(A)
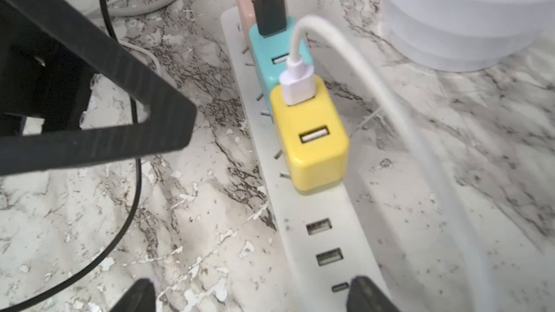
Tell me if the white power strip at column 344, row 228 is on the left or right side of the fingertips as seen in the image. right
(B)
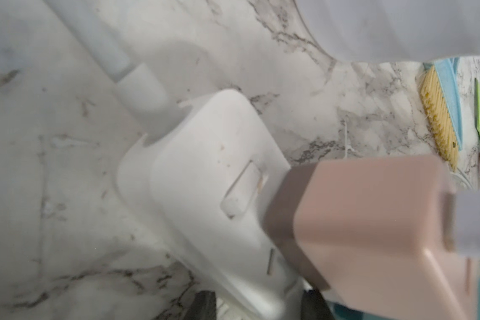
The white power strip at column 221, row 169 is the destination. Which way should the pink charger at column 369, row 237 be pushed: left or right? left
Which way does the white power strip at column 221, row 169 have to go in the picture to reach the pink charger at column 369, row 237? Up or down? down
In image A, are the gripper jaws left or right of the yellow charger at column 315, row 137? left
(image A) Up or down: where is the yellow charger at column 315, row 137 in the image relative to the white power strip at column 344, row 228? up
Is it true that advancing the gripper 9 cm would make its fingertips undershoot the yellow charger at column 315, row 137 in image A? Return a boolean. false
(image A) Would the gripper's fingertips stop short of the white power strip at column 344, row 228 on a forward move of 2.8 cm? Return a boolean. true
